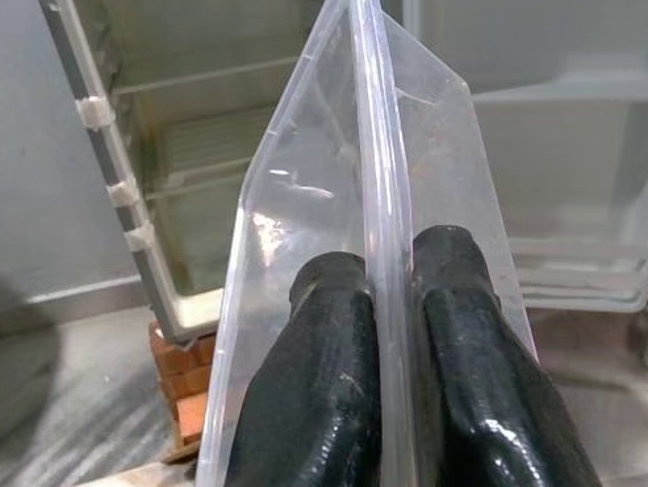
For this image, determine the depth of the spot at pixel (112, 179).
Answer:
Approx. 75.8 cm.
Looking at this photo, what's the depth of the spot at pixel (67, 394)?
Answer:
Approx. 114.5 cm.
how far apart the spot at pixel (112, 179) and the spot at pixel (121, 395)
Answer:
Approx. 56.4 cm.
Which is the far one, the spot at pixel (159, 392) or the spot at pixel (159, 171)?
Answer:
The spot at pixel (159, 392).
